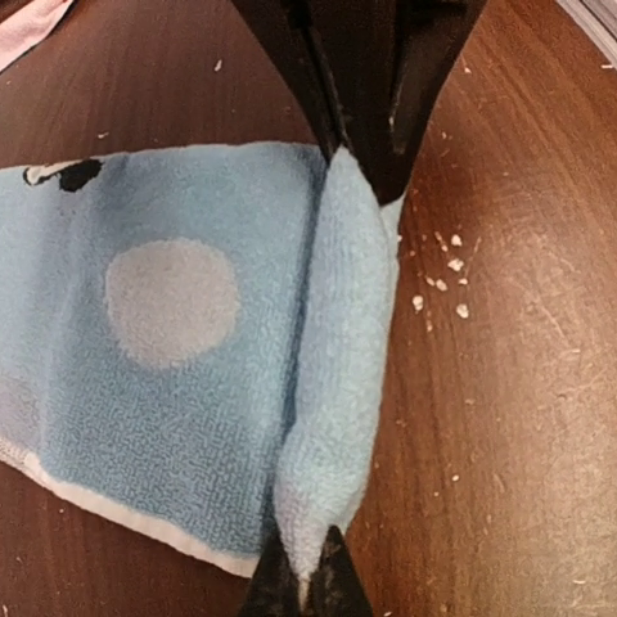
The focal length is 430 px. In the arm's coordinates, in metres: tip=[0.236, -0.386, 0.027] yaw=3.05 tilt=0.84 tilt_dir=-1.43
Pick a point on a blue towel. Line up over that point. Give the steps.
Blue towel: at (162, 309)
Going straight down, the gripper lands at: (320, 539)
Gap right in the picture ≈ -0.046 m
Gap up in the picture ≈ 0.066 m
Picture right, in the arm's axes = (cos(yaw), sin(yaw)) = (cos(3.05), sin(3.05)) = (-0.996, 0.091)
Picture up, in the arm's axes = (-sin(yaw), cos(yaw)) = (-0.091, -0.996)
Move = gap right * picture right + gap up * picture up = -0.046 * (-0.996, 0.091) + 0.066 * (-0.091, -0.996) = (0.040, -0.070) m
Target = tip + move = (0.236, -0.386) + (0.040, -0.070) = (0.276, -0.456) m
Distance to move = sqrt(0.040^2 + (-0.070)^2) = 0.081 m
Lined up already (within 0.02 m)? 0.081 >= 0.02, so no
